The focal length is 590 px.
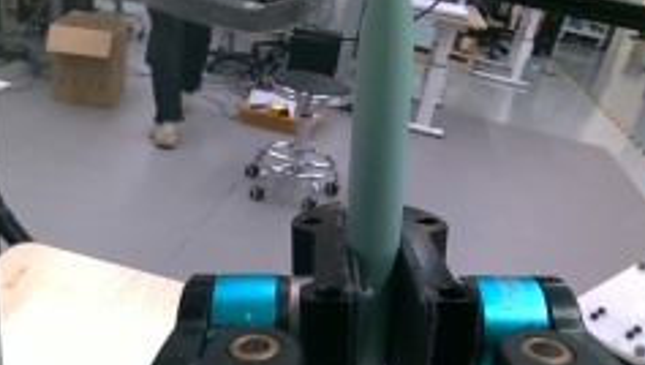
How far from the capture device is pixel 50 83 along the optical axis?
9.841 feet

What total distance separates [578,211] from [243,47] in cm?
231.7

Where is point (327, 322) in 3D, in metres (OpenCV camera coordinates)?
(0.001, 0.020, 0.082)

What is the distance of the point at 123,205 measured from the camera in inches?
80.10

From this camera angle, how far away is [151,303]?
2.082 ft

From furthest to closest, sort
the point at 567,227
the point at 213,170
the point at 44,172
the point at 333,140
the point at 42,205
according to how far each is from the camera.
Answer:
the point at 333,140 > the point at 567,227 > the point at 213,170 > the point at 44,172 > the point at 42,205

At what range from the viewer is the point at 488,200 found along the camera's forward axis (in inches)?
108.84

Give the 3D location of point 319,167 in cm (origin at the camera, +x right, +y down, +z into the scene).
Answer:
(-1.4, -5.8, 248.1)

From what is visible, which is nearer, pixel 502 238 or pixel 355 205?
pixel 355 205

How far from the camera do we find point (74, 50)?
2.678 meters

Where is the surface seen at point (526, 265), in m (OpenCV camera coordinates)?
(0.775, 0.319, 2.256)

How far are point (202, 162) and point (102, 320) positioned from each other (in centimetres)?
193.1

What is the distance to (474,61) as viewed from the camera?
5.290m

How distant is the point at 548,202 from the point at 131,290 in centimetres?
257.7

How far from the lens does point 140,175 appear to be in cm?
227.2

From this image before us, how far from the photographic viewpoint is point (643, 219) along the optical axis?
2925mm

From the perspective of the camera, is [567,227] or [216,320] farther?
[567,227]

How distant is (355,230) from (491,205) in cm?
271.8

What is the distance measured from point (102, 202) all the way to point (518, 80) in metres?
4.052

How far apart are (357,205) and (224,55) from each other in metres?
3.878

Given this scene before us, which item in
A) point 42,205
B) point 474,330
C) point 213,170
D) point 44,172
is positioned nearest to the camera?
point 474,330

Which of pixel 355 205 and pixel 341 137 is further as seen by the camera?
pixel 341 137

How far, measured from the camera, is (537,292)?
0.284 feet
